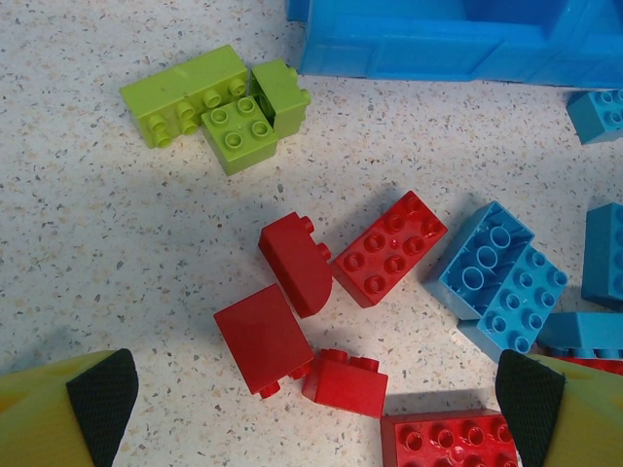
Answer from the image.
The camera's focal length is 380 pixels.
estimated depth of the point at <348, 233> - 8.7 inches
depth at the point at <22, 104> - 8.1 inches
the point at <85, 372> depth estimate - 3.0 inches
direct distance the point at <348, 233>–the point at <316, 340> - 2.5 inches
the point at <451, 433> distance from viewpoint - 7.1 inches
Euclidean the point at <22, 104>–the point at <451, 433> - 11.1 inches
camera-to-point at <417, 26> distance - 8.1 inches
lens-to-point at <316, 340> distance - 7.9 inches
